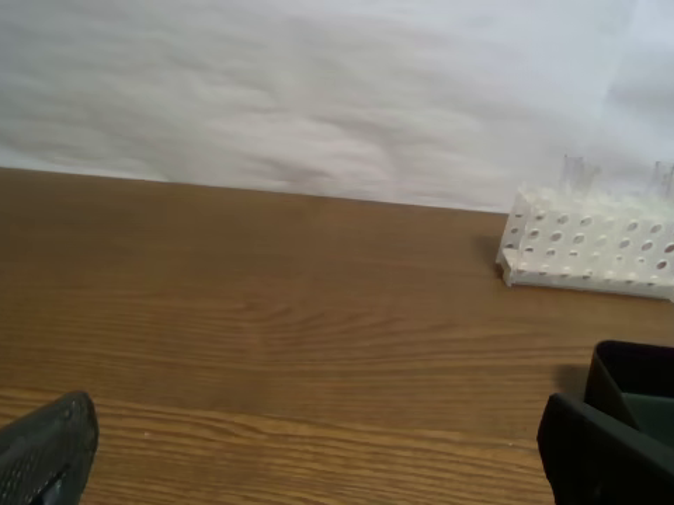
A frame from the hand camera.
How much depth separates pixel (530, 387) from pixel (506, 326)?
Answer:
I'd say 6.5 centimeters.
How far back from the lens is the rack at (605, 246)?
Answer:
Roughly 45.5 centimeters.
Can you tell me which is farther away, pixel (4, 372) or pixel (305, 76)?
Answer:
I think pixel (305, 76).
